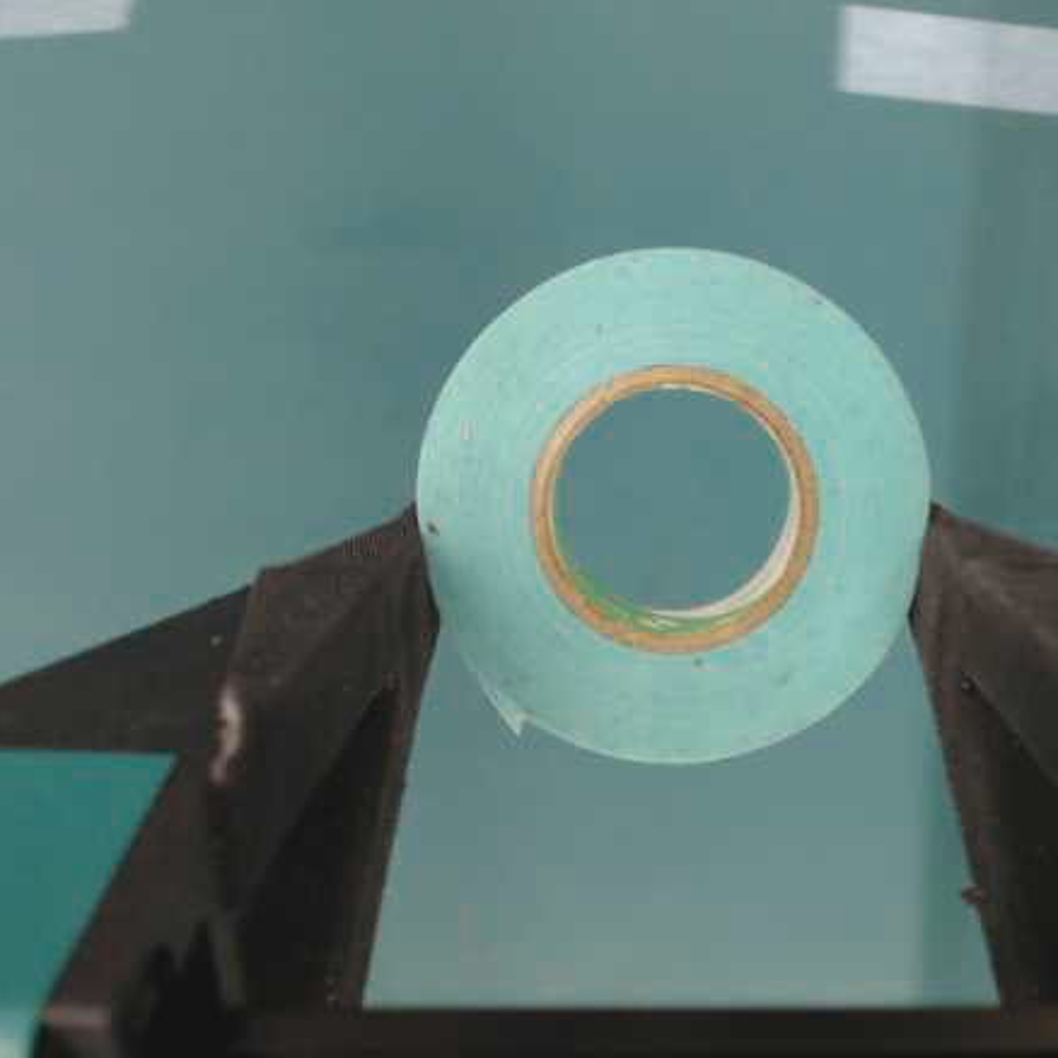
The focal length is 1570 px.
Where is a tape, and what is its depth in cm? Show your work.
Pixel: (634, 682)
Edges: (673, 250), (673, 762)
Size in the image = 762 − 250 = 512 px
Physical size ≈ 5.2 cm
Depth = focal length × physical size / size in the image = 1570 × 5.2 / 512 = 15.9 cm
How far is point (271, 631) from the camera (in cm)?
11.3
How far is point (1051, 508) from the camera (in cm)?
34.5
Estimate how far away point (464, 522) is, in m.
0.158
